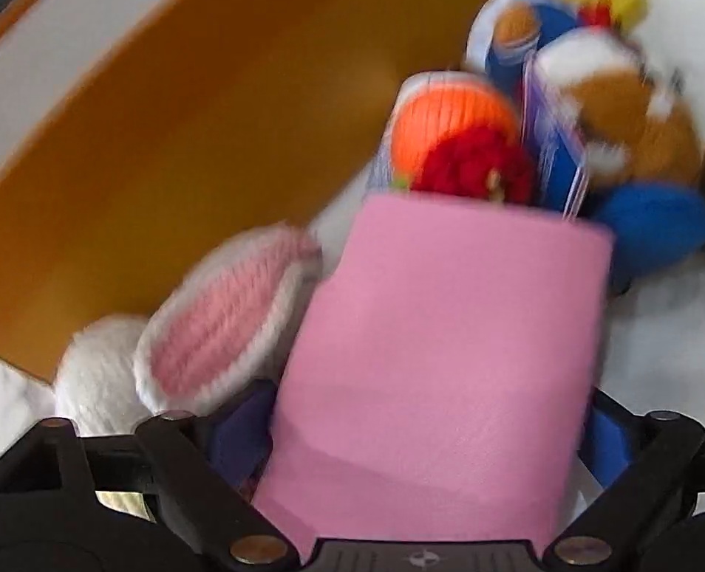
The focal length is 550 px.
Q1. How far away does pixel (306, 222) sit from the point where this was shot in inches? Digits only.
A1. 8.8

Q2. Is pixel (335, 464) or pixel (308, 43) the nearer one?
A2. pixel (335, 464)

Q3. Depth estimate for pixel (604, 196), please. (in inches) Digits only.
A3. 5.2

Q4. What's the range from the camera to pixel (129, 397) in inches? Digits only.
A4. 5.1

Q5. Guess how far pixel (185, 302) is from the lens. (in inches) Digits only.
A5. 5.8

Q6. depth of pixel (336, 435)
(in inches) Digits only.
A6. 4.6

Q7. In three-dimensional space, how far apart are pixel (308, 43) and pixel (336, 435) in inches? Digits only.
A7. 5.2

